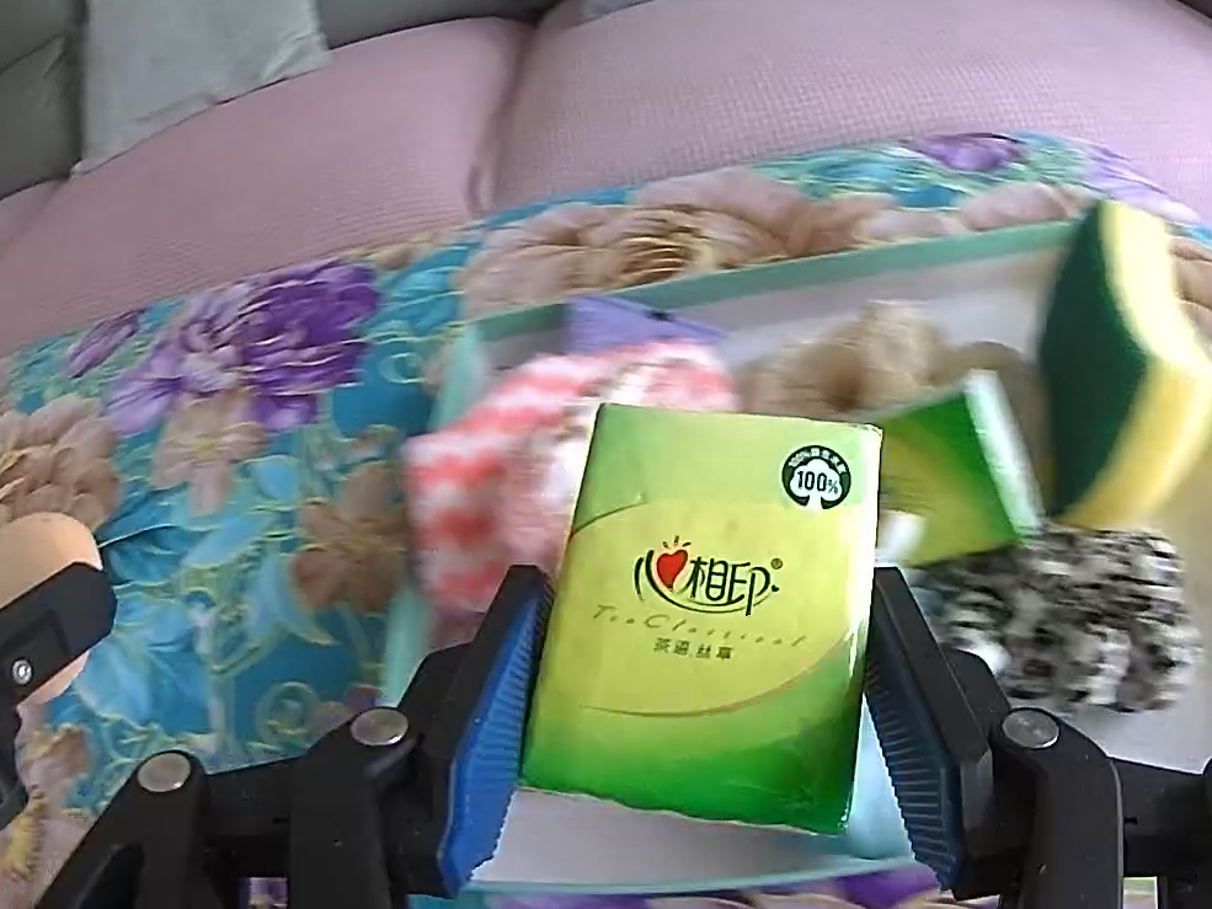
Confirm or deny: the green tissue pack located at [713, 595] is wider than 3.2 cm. Yes
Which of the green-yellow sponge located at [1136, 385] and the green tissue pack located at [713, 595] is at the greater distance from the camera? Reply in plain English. Checking the green-yellow sponge located at [1136, 385] against the green tissue pack located at [713, 595], the farther from the camera turns out to be the green-yellow sponge.
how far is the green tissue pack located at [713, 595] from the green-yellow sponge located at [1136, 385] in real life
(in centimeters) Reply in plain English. Measured point to point, the green-yellow sponge located at [1136, 385] and the green tissue pack located at [713, 595] are 14.2 cm apart.
